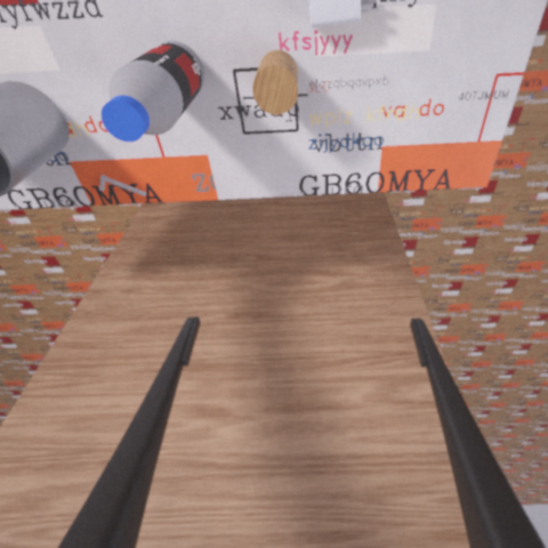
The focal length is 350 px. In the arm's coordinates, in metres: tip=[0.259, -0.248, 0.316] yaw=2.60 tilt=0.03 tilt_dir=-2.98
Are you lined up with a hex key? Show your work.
Hex key: pixel (118, 184)
Where the gripper would land: (301, 98)
Gap right in the picture ≈ -0.239 m
Gap up in the picture ≈ -0.104 m
Picture right, in the arm's axes = (cos(yaw), sin(yaw)) = (cos(2.60), sin(2.60)) = (-0.857, 0.516)
Picture up, in the arm's axes = (-sin(yaw), cos(yaw)) = (-0.516, -0.857)
Move = gap right · picture right + gap up · picture up = -0.239 · (-0.857, 0.516) + (-0.104) · (-0.516, -0.857) = (0.258, -0.034) m
Goal = tip + move = (0.259, -0.248) + (0.258, -0.034) = (0.517, -0.282) m
Distance to move = √(0.258² + (-0.034)²) = 0.260 m
Lined up (within 0.02 m)? 0.260 ≥ 0.02, so no
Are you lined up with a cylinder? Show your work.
Cylinder: pixel (276, 82)
Where the gripper would land: (301, 98)
Gap right in the picture ≈ -0.023 m
Gap up in the picture ≈ 0.033 m
Picture right, in the arm's axes = (cos(yaw), sin(yaw)) = (cos(2.60), sin(2.60)) = (-0.857, 0.516)
Picture up, in the arm's axes = (-sin(yaw), cos(yaw)) = (-0.516, -0.857)
Move = gap right · picture right + gap up · picture up = -0.023 · (-0.857, 0.516) + 0.033 · (-0.516, -0.857) = (0.003, -0.040) m
Goal = tip + move = (0.259, -0.248) + (0.003, -0.040) = (0.262, -0.288) m
Distance to move = √(0.003² + (-0.040)²) = 0.040 m
Lined up (within 0.02 m)? 0.040 ≥ 0.02, so no
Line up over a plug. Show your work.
Plug: pixel (337, 11)
Where the gripper would land: (301, 98)
Gap right in the picture ≈ 0.033 m
Gap up in the picture ≈ 0.082 m
Picture right, in the arm's axes = (cos(yaw), sin(yaw)) = (cos(2.60), sin(2.60)) = (-0.857, 0.516)
Picture up, in the arm's axes = (-sin(yaw), cos(yaw)) = (-0.516, -0.857)
Move = gap right · picture right + gap up · picture up = 0.033 · (-0.857, 0.516) + 0.082 · (-0.516, -0.857) = (-0.071, -0.053) m
Goal = tip + move = (0.259, -0.248) + (-0.071, -0.053) = (0.188, -0.301) m
Distance to move = √((-0.071)² + (-0.053)²) = 0.089 m
Already lined up (within 0.02 m)? 0.089 ≥ 0.02, so no
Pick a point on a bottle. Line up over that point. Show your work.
Bottle: pixel (152, 91)
Where the gripper would land: (301, 98)
Gap right in the picture ≈ -0.118 m
Gap up in the picture ≈ 0.039 m
Picture right, in the arm's axes = (cos(yaw), sin(yaw)) = (cos(2.60), sin(2.60)) = (-0.857, 0.516)
Picture up, in the arm's axes = (-sin(yaw), cos(yaw)) = (-0.516, -0.857)
Move = gap right · picture right + gap up · picture up = -0.118 · (-0.857, 0.516) + 0.039 · (-0.516, -0.857) = (0.081, -0.094) m
Goal = tip + move = (0.259, -0.248) + (0.081, -0.094) = (0.340, -0.342) m
Distance to move = √(0.081² + (-0.094)²) = 0.124 m
Already lined up (within 0.02 m)? 0.124 ≥ 0.02, so no
